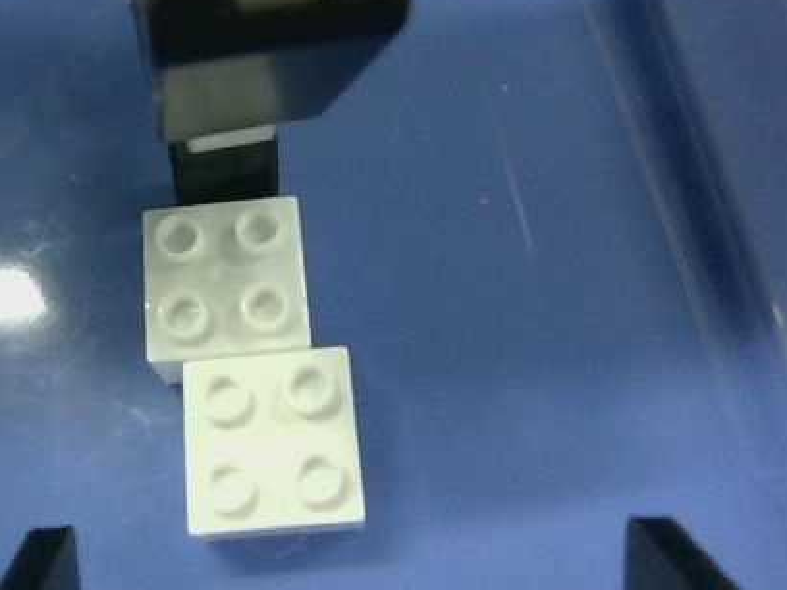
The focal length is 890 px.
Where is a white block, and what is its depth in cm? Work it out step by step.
Position in the image: (272, 465)
Edge pixels: (265, 356), (277, 533)
Apparent size = sqrt((277 - 265)^2 + (533 - 356)^2) = 177 px
Physical size ≈ 3.1 cm
Depth = focal length * physical size / apparent size = 890 * 3.1 / 177 = 15.6 cm
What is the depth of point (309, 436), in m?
0.162
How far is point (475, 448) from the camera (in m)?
0.179
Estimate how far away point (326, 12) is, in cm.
9.6
